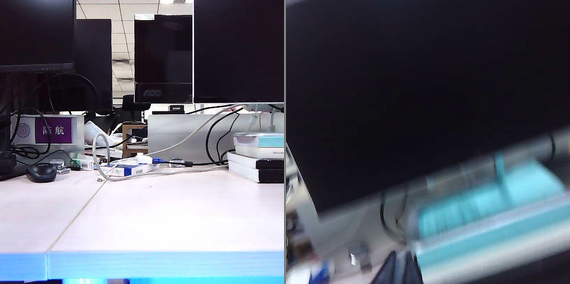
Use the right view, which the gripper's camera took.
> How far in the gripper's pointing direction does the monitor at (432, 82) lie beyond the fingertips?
About 380 mm
